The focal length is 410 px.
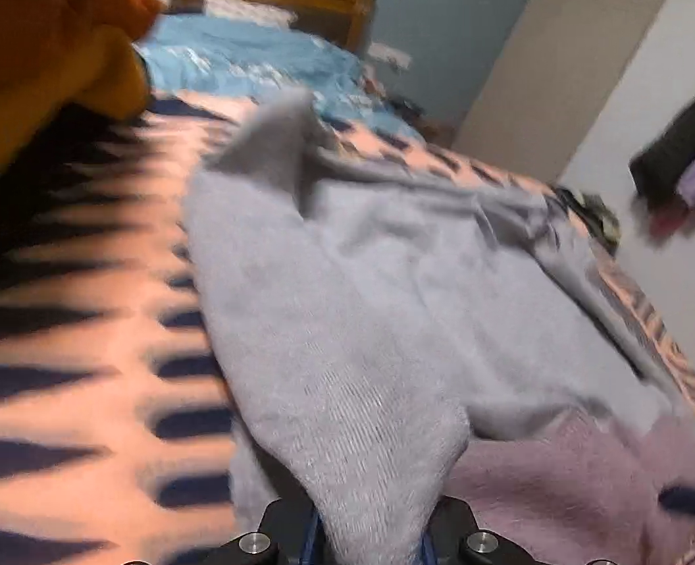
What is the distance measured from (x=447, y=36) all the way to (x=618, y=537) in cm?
255.3

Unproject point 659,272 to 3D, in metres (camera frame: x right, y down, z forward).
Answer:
(1.203, -0.104, 1.249)

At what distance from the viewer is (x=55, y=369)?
0.145 metres

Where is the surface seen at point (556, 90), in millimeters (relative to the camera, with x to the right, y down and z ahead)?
(1051, -1069, 1766)

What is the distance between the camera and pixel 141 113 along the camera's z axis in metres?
0.292

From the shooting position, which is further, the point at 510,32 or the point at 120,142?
the point at 510,32

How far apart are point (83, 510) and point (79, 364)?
0.069 metres

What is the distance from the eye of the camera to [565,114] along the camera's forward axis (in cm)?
172.3

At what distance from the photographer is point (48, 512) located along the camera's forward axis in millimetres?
100

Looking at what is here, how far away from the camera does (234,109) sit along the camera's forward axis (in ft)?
1.438

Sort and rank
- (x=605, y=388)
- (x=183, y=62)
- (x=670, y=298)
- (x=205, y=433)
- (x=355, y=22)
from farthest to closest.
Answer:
(x=355, y=22)
(x=670, y=298)
(x=183, y=62)
(x=605, y=388)
(x=205, y=433)

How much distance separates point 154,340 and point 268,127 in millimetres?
153

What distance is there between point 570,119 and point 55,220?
210.9 cm

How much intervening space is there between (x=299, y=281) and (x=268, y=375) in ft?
0.180

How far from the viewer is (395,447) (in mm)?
101

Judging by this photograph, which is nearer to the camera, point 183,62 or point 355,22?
point 183,62

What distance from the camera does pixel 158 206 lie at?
0.847 feet

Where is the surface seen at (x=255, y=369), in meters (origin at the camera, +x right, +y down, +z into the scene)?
(-0.034, 0.031, 0.142)

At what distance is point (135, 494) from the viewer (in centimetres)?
11.9

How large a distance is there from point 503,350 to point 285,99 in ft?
0.721

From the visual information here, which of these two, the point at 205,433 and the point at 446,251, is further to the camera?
the point at 446,251

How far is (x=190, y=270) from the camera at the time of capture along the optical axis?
219 mm

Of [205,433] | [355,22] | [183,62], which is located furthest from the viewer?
[355,22]
